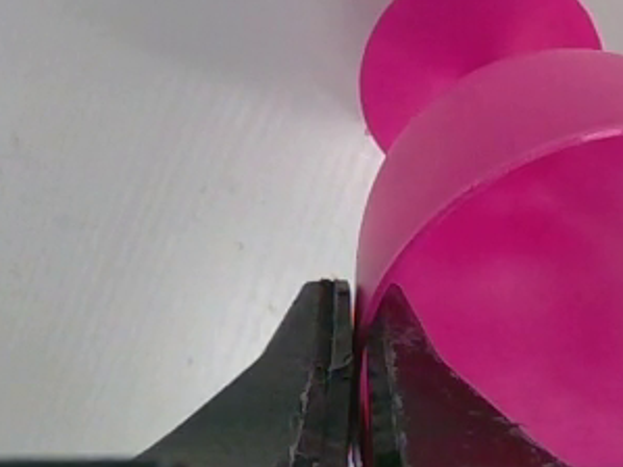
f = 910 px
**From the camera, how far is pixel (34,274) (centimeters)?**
34.3 cm, roughly.

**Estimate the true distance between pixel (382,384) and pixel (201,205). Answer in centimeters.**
Roughly 24.3 cm in a straight line.

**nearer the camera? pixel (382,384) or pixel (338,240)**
Pixel (382,384), it seems.

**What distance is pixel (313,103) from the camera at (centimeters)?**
It's 32.6 cm away.

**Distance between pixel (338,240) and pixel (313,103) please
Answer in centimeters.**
Estimated: 5.3 cm.

